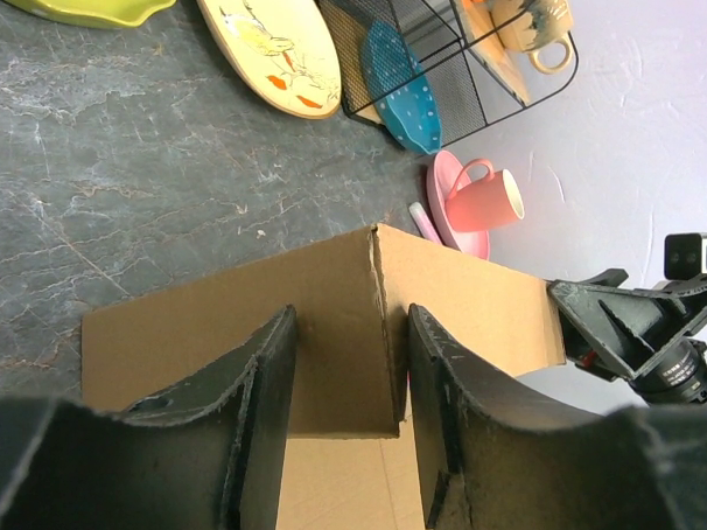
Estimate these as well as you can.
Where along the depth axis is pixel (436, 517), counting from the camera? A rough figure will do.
9 centimetres
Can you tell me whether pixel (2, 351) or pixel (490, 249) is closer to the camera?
Pixel (2, 351)
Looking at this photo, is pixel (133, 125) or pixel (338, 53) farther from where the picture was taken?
Pixel (338, 53)
